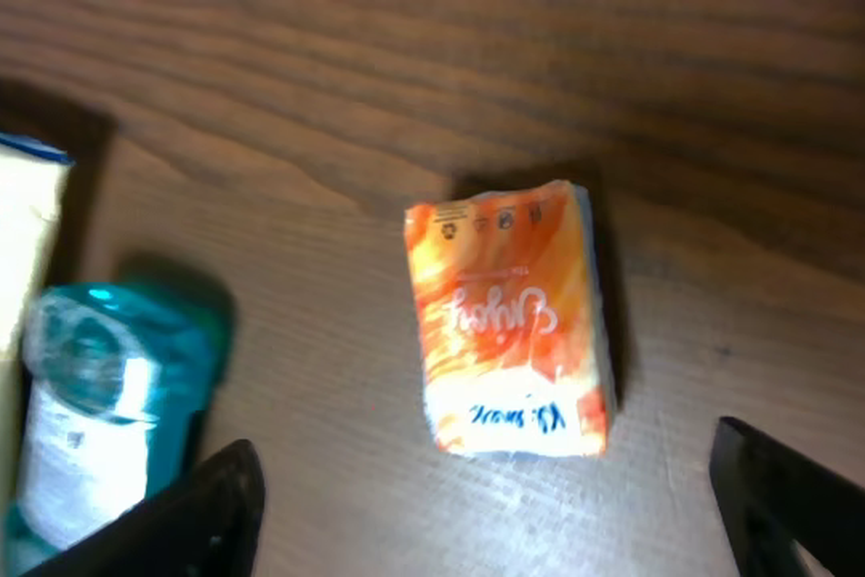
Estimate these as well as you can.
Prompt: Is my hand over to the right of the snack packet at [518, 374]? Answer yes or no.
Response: No

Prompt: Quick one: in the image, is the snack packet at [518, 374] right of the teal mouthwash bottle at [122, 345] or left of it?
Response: Right

